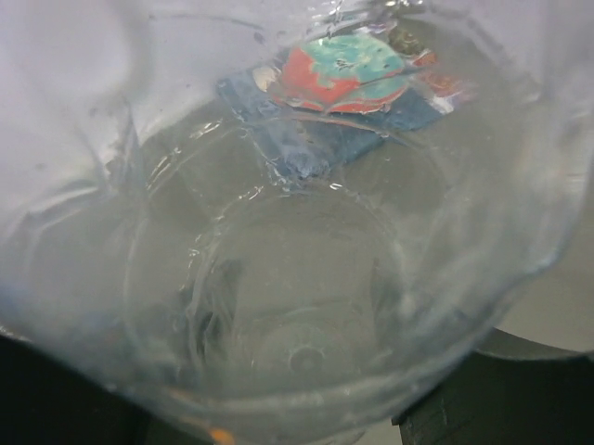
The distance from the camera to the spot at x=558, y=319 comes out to 451 millimetres.
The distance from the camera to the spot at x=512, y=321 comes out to 453 millimetres.
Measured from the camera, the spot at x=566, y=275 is 478 millimetres away.
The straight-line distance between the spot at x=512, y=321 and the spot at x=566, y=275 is 106 millimetres.
